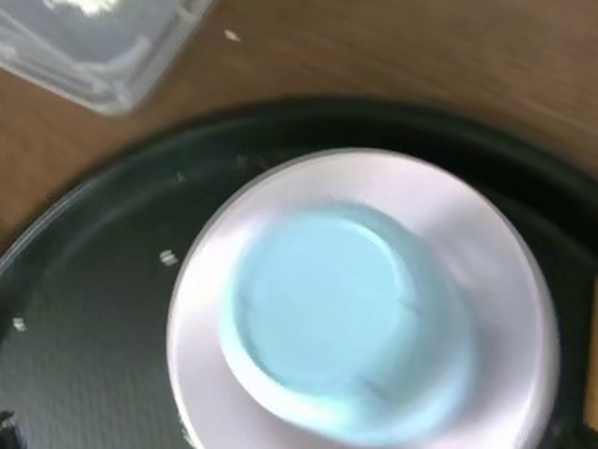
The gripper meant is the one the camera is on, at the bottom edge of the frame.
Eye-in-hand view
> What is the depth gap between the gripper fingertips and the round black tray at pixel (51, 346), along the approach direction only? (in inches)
6 in
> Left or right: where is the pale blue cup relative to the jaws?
right
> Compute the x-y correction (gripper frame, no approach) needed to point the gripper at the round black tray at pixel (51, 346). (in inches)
4 in to the left, then 3 in down
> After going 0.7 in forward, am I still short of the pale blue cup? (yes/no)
yes
